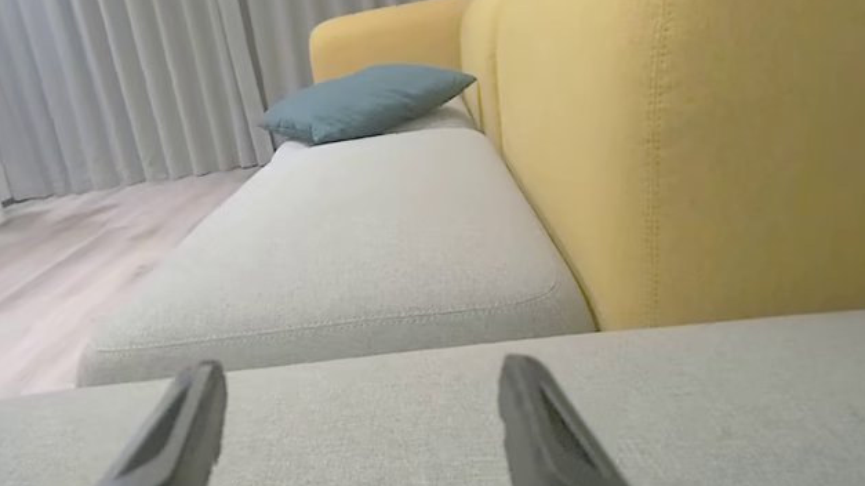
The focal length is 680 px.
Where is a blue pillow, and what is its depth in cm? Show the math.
Location: (355, 107)
Endpoints: (273, 132), (463, 72)
Apparent size = sqrt((463 - 273)**2 + (132 - 72)**2) = 199 px
Real size ~ 53.2 cm
Distance from the camera = focal length * real size / apparent size = 680 * 53.2 / 199 = 181.8 cm
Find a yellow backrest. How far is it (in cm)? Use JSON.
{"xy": [766, 47], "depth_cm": 49.9}
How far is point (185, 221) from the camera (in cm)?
285.7
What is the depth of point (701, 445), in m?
0.337
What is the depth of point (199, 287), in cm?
79.5
